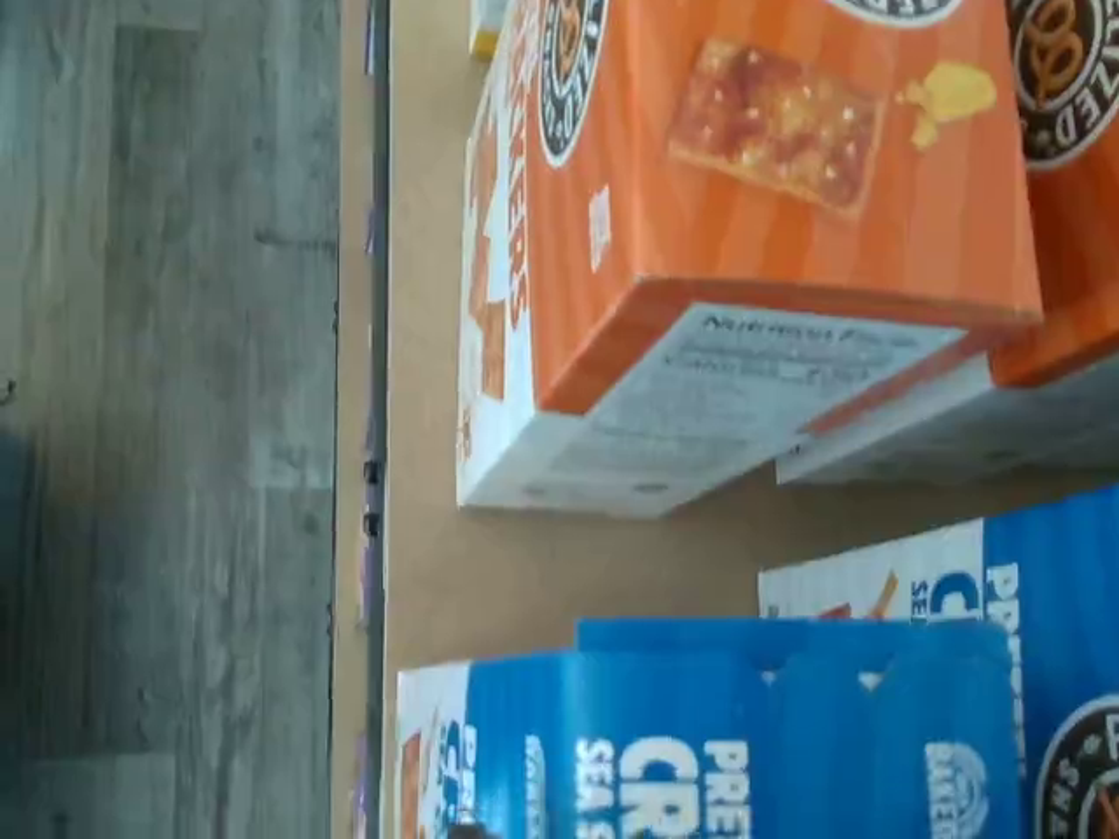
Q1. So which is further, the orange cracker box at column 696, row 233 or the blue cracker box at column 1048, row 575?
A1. The more distant is the blue cracker box.

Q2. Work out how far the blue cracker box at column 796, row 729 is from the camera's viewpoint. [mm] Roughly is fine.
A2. Its depth is about 151 mm.

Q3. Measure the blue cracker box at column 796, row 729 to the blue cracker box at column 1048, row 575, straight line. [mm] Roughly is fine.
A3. Around 105 mm.

